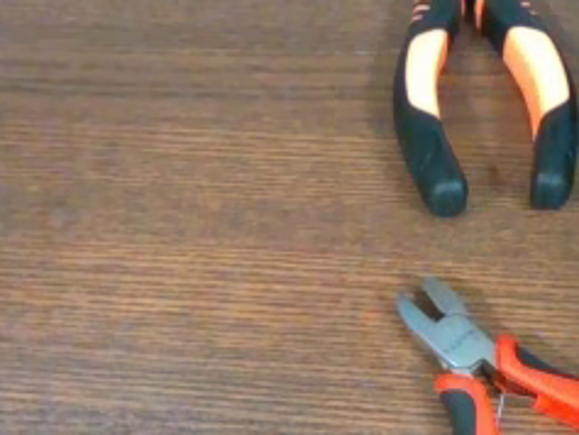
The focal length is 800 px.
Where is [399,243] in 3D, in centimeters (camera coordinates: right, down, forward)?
(3.2, 0.7, 22.7)

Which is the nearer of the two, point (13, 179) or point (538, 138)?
point (538, 138)

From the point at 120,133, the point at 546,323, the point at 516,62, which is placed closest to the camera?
the point at 546,323

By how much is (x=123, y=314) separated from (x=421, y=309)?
0.269ft

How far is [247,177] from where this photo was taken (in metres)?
0.25

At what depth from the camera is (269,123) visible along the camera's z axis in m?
0.26

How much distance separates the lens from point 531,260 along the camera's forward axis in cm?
21.7

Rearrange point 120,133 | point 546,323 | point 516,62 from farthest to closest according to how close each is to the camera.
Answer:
1. point 120,133
2. point 516,62
3. point 546,323

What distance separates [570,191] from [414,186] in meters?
0.05

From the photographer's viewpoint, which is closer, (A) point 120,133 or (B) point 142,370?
(B) point 142,370

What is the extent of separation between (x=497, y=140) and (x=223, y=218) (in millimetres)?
87

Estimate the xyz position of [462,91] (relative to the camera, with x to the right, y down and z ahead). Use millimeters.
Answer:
(57, -41, 257)

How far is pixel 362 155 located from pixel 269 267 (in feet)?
0.16

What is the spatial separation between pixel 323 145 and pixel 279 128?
1.6 cm

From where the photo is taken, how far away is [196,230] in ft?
0.79

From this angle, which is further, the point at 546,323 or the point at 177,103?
the point at 177,103

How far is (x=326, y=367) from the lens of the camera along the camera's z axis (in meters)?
0.21

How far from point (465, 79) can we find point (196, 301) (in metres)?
0.11

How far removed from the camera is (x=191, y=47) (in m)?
0.28

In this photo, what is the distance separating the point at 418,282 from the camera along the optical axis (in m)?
0.22

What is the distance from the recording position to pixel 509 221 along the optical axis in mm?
226

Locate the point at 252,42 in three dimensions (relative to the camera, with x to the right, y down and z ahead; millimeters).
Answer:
(-11, -59, 282)

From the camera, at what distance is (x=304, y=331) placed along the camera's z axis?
0.21 meters
